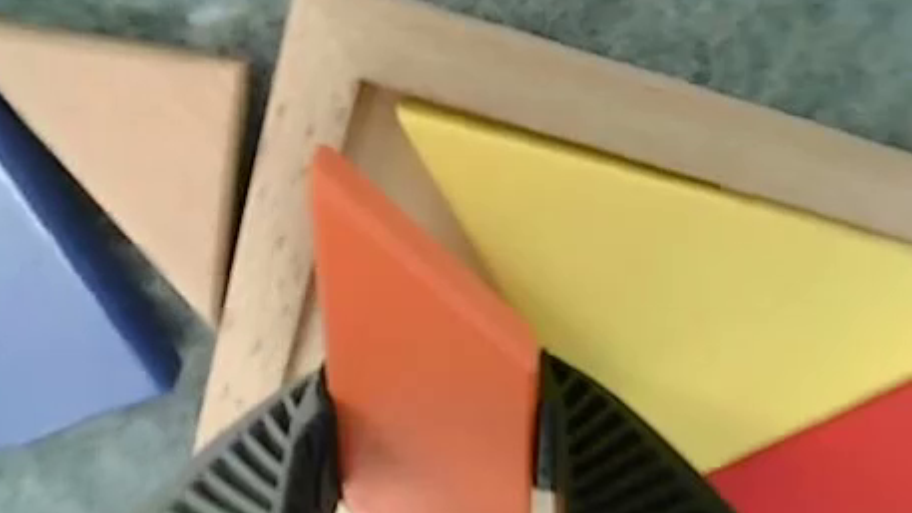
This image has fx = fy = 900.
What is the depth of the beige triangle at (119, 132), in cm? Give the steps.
True size ≈ 2.2 cm
Endpoints: (74, 174), (204, 56)
Size in pixels = sqrt((204 - 74)^2 + (174 - 56)^2) = 176 px
Depth = focal length * true size / size in pixels = 900 * 2.2 / 176 = 11.3 cm
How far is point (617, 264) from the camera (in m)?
0.117
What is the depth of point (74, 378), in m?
0.117
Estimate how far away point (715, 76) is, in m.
0.111
